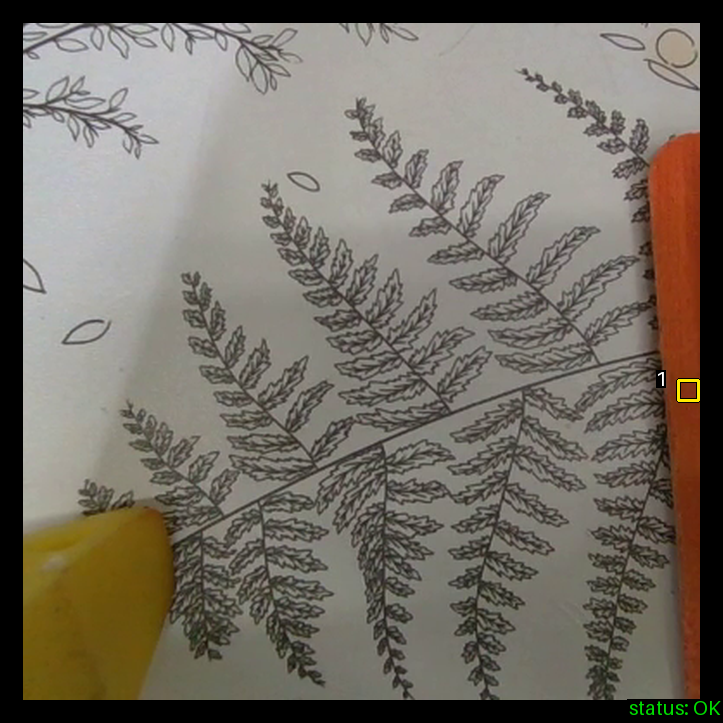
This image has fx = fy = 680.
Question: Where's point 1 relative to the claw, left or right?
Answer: right

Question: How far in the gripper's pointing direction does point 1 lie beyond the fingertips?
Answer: 0.017 meters

